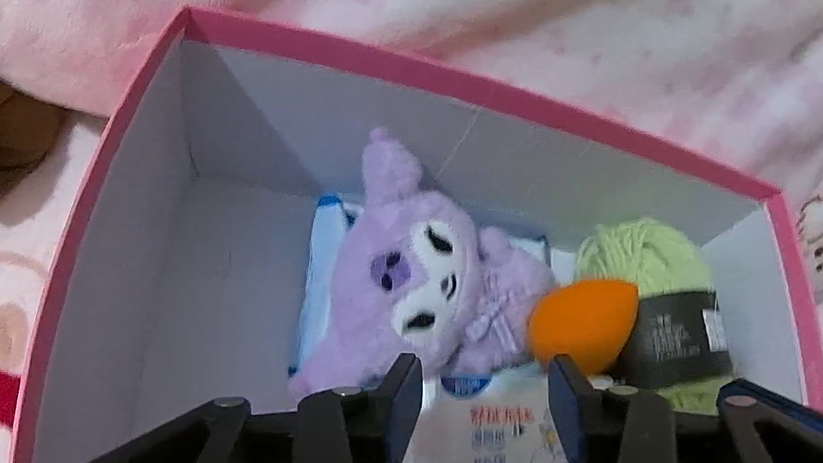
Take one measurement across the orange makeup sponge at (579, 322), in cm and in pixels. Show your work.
Real span ≈ 4.1 cm
Endpoints: (533, 311), (630, 334)
Span in pixels = √((630 - 533)² + (334 - 311)²) = 100 px
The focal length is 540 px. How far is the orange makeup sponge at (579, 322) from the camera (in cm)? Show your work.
Depth = focal length × real span / span in pixels = 540 × 4.1 / 100 = 22.1 cm
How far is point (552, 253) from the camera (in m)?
0.293
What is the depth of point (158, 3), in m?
0.158
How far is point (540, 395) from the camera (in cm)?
20.5
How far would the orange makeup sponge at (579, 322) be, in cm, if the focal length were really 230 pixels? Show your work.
Depth = focal length × real span / span in pixels = 230 × 4.1 / 100 = 9.4 cm
